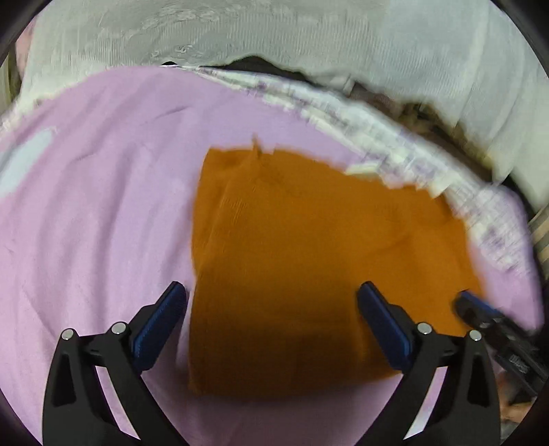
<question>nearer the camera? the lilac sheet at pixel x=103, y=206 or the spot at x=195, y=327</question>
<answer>spot at x=195, y=327</answer>
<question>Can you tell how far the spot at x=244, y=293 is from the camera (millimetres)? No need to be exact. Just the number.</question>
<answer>110</answer>
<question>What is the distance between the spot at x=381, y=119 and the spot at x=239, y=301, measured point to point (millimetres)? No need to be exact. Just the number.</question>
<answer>414</answer>
